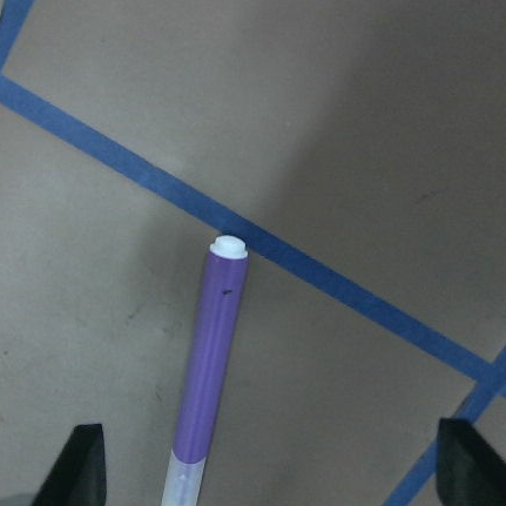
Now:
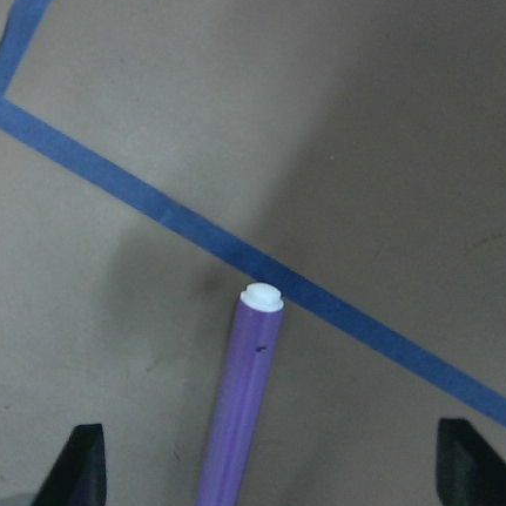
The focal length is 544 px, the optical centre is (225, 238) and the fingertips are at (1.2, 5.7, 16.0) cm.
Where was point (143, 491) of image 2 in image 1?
[129, 430]
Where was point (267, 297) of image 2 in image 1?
[232, 247]
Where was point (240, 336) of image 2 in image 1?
[209, 282]
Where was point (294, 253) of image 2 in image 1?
[257, 209]
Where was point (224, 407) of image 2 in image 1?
[198, 349]
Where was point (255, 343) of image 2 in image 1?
[223, 287]
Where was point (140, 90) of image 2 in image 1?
[120, 66]
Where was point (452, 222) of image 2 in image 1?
[397, 180]
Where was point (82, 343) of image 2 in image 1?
[72, 293]
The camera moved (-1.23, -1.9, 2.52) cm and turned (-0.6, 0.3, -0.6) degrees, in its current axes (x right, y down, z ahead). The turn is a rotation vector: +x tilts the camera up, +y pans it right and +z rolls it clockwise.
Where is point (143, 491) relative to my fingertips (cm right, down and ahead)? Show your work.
In image 1: (129, 430)
Lens distortion: small
Corrected for the turn = (129, 430) rotated by (0.6, -0.3, 0.6) degrees = (124, 423)
Disparity in y = 423 - 491 = -68 px
Pixels from centre = 423 - 238 = 185 px
Depth = (focal length * move down - pixels from centre * move ahead) / disparity = (544 * (-1.9) - 185 * 2.52) / (-68) = (-1033.6 - 466.2) / (-68) = -1499.8 / (-68) = 22.1 cm
Right of the camera = (x - centre x) * depth / focal length = (143 - 225) * 22.1 / 544 = -3.3 cm
Down from the camera = (y - centre y) * depth / focal length = (491 - 238) * 22.1 / 544 = 10.3 cm
Offset = (right, down, depth) - fingertips = (-3.3, 10.3, 22.1) - (1.2, 5.7, 16.0) = (-4.5, 4.6, 6.1) cm
If I closed now, would that point be between the fingertips? no
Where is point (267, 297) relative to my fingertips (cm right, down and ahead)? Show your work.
In image 1: (232, 247)
Lens distortion: small
Corrected for the turn = (232, 247) rotated by (0.6, -0.3, 0.6) degrees = (229, 241)
Disparity in y = 241 - 297 = -56 px
Pixels from centre = 241 - 238 = 3 px
Depth = (focal length * move down - pixels from centre * move ahead) / disparity = (544 * (-1.9) - 3 * 2.52) / (-56) = (-1033.6 - 7.56) / (-56) = -1041.16 / (-56) = 18.6 cm
Right of the camera = (x - centre x) * depth / focal length = (267 - 225) * 18.6 / 544 = 1.4 cm
Down from the camera = (y - centre y) * depth / focal length = (297 - 238) * 18.6 / 544 = 2.0 cm
Offset = (right, down, depth) - fingertips = (1.4, 2.0, 18.6) - (1.2, 5.7, 16.0) = (0.2, -3.7, 2.6) cm
If I closed now, would that point be between the fingertips? no
